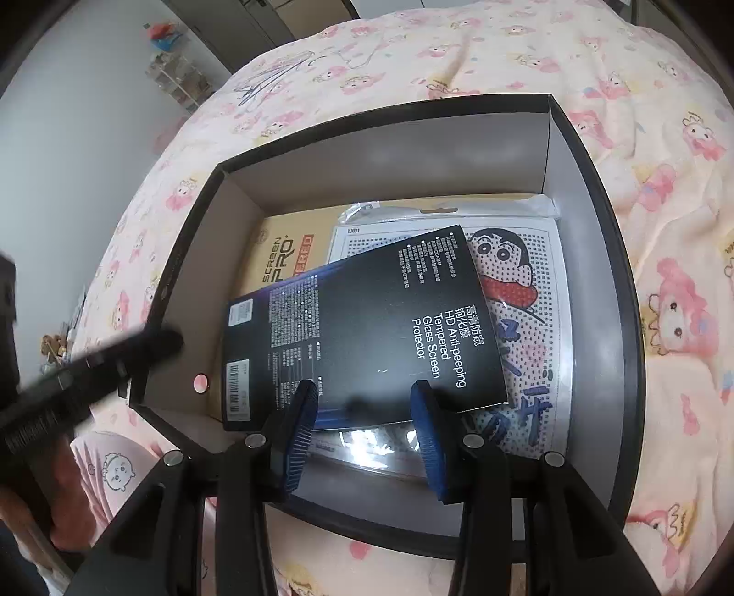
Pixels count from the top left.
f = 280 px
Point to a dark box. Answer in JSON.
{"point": [580, 156]}

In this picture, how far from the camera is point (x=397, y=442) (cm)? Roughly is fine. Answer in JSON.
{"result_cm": 15}

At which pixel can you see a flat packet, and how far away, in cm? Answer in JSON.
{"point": [367, 330], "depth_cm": 15}

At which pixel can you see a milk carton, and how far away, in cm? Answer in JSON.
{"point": null, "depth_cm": null}

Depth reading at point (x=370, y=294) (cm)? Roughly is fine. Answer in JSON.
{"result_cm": 16}

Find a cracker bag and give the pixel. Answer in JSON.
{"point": null}

